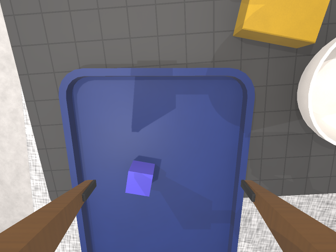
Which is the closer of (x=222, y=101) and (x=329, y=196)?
(x=222, y=101)

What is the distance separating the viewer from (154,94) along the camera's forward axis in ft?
0.625

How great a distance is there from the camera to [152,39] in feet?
0.592

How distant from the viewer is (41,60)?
18.5 centimetres

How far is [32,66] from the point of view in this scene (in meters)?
0.187

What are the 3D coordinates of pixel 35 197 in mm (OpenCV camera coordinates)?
(-174, 94, 226)

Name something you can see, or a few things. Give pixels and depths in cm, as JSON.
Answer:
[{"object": "tray", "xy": [168, 137], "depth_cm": 20.2}, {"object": "cube", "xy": [139, 178], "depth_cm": 18.5}, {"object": "box", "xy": [281, 20], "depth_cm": 15.3}]

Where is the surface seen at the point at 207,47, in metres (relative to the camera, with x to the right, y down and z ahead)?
(0.042, -0.083, 0.182)

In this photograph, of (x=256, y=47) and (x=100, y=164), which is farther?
(x=100, y=164)

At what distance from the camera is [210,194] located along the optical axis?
22.0 cm

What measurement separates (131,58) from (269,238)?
0.966ft

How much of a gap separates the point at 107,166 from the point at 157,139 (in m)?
0.071

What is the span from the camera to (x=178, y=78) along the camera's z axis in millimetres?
187

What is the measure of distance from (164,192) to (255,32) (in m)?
0.199

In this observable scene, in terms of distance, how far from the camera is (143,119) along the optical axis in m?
0.197

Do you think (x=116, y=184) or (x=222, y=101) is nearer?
(x=222, y=101)

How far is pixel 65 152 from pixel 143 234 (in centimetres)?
15.1

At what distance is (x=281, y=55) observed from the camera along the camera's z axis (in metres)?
0.184
